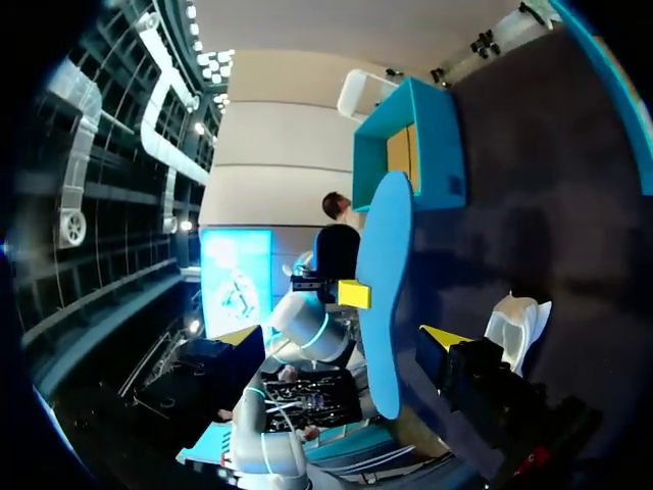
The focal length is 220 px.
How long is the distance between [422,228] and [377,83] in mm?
2128

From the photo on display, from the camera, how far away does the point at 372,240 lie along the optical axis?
21.1cm

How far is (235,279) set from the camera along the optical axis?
1.663m

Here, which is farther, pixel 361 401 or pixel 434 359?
pixel 361 401

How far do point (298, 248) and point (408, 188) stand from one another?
1813mm

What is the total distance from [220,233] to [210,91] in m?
5.488

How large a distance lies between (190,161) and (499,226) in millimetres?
5976

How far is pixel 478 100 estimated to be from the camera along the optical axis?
0.324 m

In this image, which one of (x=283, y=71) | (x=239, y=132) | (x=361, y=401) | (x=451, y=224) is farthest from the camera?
(x=239, y=132)

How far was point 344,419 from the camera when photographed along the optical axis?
0.929m

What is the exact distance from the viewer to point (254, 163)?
191.6 cm

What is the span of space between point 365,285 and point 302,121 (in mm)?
2347

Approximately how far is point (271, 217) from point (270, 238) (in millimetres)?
202

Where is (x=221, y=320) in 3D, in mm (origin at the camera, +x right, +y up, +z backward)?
(-1053, -609, -1621)

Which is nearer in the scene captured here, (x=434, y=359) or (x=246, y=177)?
(x=434, y=359)

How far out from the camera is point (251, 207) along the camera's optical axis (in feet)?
5.921

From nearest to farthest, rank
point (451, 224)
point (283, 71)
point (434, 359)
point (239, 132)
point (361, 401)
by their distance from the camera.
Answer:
point (434, 359) < point (451, 224) < point (361, 401) < point (283, 71) < point (239, 132)

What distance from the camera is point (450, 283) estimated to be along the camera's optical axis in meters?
0.468

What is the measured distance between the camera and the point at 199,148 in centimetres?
464.7

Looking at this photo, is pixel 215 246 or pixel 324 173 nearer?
pixel 215 246

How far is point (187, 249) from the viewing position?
5.086m

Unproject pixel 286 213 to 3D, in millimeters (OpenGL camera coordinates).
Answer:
(-501, 339, -1897)

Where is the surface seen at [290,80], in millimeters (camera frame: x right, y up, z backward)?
(-507, 1701, -1597)
